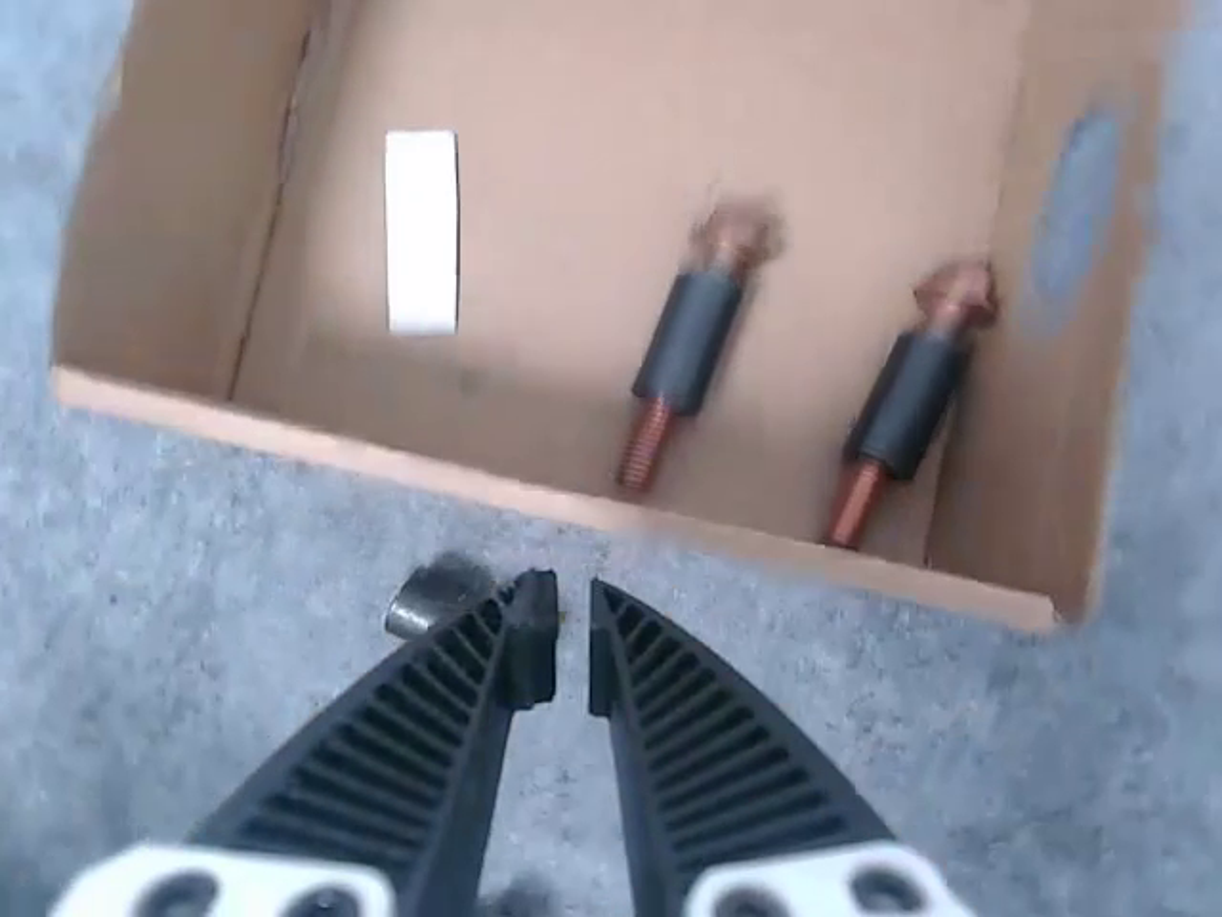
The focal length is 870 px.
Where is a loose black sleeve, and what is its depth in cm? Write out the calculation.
Pixel: (430, 598)
Opposite edges: (383, 622), (481, 566)
Apparent span = sqrt((481 - 383)^2 + (622 - 566)^2) = 113 px
Actual span: about 2.7 cm
Distance from the camera = focal length * actual span / apparent span = 870 * 2.7 / 113 = 20.8 cm
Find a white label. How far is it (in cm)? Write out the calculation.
Pixel: (422, 230)
Opposite edges: (421, 130), (421, 335)
Apparent span = 335 - 130 = 205 px
Actual span: about 5.3 cm
Distance from the camera = focal length * actual span / apparent span = 870 * 5.3 / 205 = 22.5 cm
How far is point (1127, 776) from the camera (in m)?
0.215
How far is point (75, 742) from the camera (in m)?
0.212
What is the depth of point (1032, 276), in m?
0.197
